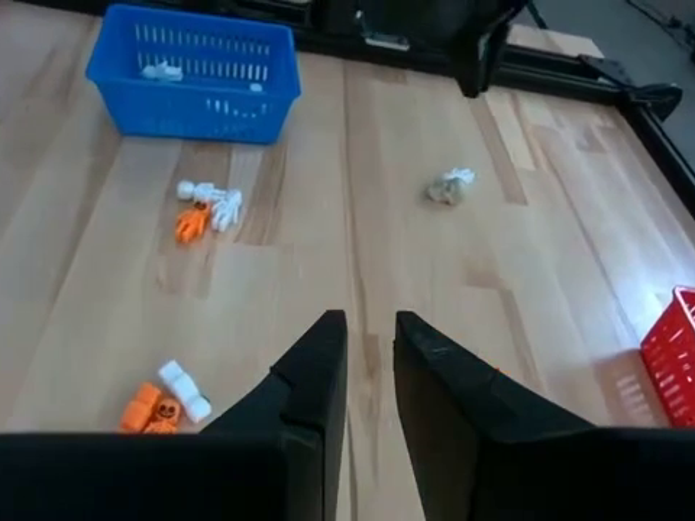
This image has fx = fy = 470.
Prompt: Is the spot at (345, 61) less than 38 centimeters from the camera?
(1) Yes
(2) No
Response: (2)

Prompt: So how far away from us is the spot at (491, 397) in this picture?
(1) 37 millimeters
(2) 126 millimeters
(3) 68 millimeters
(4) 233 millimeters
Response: (3)

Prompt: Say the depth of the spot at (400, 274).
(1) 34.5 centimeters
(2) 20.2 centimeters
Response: (1)

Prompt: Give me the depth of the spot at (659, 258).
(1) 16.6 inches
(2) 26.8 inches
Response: (1)

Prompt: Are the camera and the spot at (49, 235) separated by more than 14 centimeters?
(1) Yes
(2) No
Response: (1)

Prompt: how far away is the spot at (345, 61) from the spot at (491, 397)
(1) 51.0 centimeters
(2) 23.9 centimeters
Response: (1)

